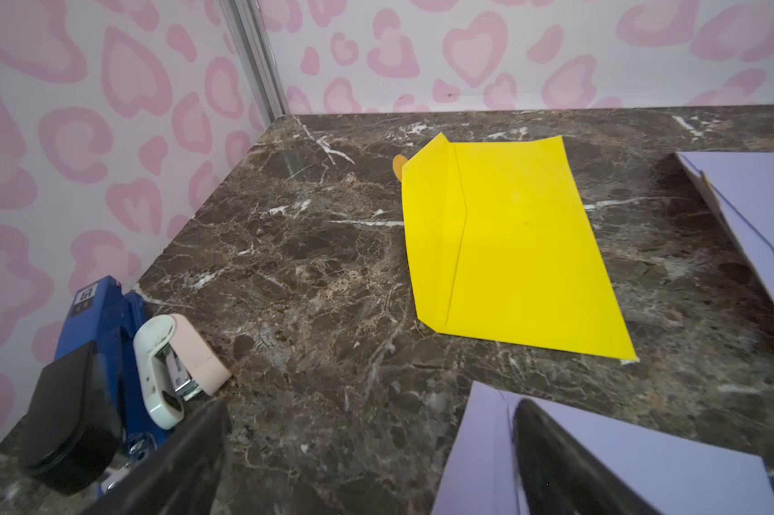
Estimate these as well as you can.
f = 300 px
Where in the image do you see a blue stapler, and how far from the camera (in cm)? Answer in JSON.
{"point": [99, 312], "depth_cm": 19.7}
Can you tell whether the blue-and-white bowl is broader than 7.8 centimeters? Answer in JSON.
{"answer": null}
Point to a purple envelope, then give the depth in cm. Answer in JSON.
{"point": [646, 466], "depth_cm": 14.1}
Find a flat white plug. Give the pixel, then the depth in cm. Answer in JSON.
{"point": null, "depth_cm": null}
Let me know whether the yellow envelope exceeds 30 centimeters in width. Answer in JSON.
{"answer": false}
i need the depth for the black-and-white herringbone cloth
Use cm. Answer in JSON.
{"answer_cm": null}
